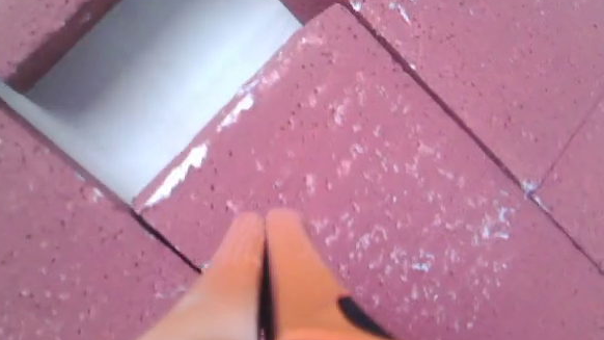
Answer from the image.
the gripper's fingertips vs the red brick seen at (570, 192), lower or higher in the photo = Lower
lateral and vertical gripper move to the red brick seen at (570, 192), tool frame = Right 0.14 metres, then down 0.05 metres
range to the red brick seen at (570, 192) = 0.24 metres
